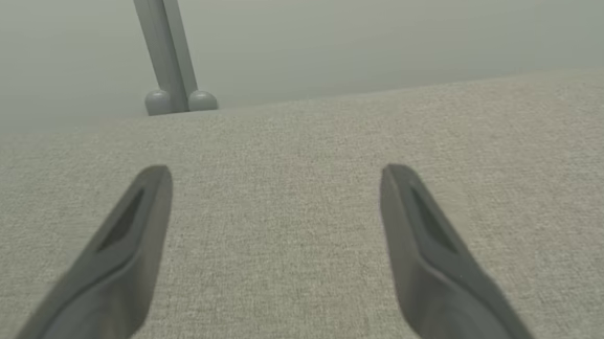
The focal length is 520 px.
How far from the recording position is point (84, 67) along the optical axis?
695mm

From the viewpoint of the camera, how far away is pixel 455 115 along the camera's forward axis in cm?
36.4

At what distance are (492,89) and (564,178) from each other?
121 millimetres

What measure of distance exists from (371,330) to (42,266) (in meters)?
0.170

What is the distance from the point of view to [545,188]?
287 millimetres

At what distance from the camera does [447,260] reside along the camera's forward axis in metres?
0.086

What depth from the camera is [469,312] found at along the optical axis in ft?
0.254

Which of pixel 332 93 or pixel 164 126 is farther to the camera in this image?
pixel 332 93

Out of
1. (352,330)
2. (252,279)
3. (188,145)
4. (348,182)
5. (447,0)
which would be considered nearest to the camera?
(352,330)

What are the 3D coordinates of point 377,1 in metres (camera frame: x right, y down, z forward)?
(0.094, -0.211, 0.640)

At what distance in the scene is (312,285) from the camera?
0.240 metres

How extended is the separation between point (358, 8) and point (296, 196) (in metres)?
0.418

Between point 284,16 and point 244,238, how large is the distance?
0.444m

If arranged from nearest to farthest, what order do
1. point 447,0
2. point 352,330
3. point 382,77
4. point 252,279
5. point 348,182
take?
point 352,330
point 252,279
point 348,182
point 447,0
point 382,77

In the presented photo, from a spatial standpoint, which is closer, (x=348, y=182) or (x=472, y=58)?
(x=348, y=182)

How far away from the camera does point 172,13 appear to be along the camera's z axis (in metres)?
0.647

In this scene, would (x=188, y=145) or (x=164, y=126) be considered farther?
(x=164, y=126)

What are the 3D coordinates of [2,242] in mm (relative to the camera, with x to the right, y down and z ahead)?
(-169, 41, 282)

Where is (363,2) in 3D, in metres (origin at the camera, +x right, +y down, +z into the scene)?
(0.077, -0.210, 0.641)

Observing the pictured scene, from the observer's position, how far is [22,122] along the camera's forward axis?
2.423 ft

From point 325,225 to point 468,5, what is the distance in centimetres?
48.0

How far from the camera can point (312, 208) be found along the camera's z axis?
11.25 inches

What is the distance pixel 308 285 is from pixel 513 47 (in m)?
0.556
